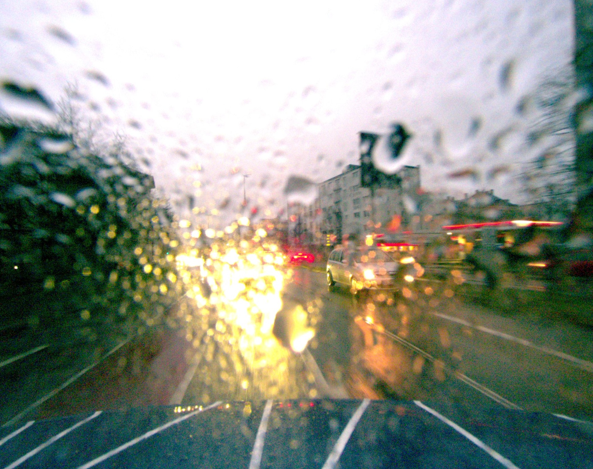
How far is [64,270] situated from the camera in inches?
566

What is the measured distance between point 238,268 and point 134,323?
239 inches

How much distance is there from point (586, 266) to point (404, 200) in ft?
34.0

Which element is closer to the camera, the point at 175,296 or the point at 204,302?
the point at 204,302

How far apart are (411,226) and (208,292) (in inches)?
342

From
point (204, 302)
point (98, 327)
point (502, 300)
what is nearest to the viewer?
point (98, 327)

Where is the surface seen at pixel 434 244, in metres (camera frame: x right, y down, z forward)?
(5.31, 0.44, 11.72)

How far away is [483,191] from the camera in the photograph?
11.0 m

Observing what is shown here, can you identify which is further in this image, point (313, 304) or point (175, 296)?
point (175, 296)

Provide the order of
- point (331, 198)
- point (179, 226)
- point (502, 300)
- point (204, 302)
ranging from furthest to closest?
point (331, 198), point (179, 226), point (204, 302), point (502, 300)

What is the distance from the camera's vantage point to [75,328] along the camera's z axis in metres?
6.36

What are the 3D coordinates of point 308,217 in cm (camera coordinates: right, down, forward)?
(274, -440, 7781)

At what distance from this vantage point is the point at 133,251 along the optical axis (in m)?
38.2

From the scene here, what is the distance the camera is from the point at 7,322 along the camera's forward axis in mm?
6635

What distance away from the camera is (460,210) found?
11349mm

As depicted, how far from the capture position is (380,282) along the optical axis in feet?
32.2

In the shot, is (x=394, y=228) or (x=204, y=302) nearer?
(x=204, y=302)

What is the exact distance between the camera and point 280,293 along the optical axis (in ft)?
39.4

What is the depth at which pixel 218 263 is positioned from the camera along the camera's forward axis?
2857 inches

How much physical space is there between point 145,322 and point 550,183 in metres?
26.6

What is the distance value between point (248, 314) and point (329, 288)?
140 inches

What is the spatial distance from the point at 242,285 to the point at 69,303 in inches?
253

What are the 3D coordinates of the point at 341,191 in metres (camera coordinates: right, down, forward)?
(9.57, -9.24, 65.15)
